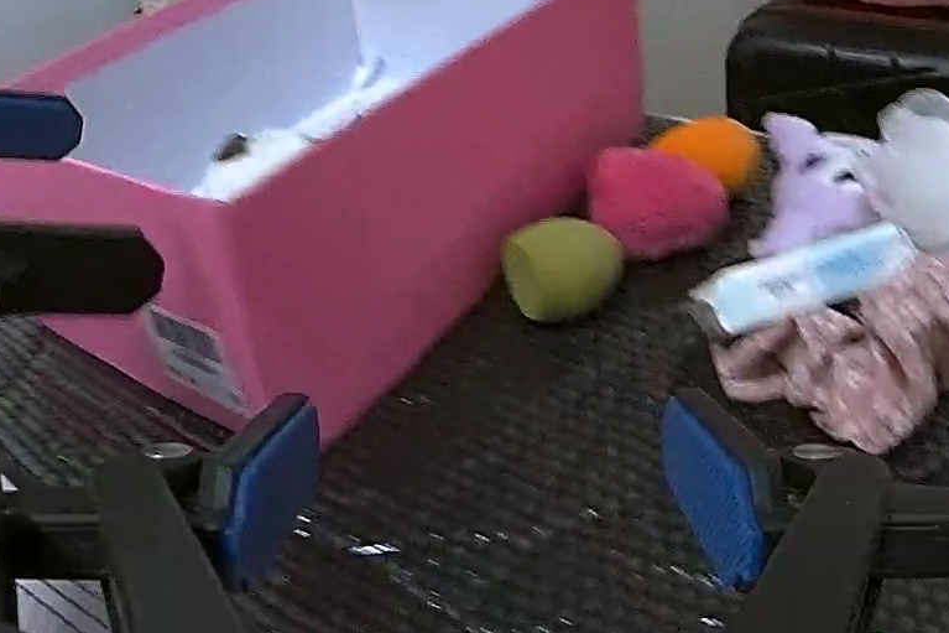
If the robot picked up the green sponge at (558, 265), it would carry it to the floral pink cloth at (867, 377) by moving it to the right in the frame.
The floral pink cloth at (867, 377) is placed, relative to the orange sponge at (723, 148), to the right in this shot.
The way the floral pink cloth at (867, 377) must go, vertically in the frame, to land at the green sponge at (558, 265) is up.
Relative to the black suitcase at (825, 58), the floral pink cloth at (867, 377) in camera depth is closer.
If the black suitcase at (825, 58) were picked up and set down at the green sponge at (558, 265), it would have traveled across the image to the left.
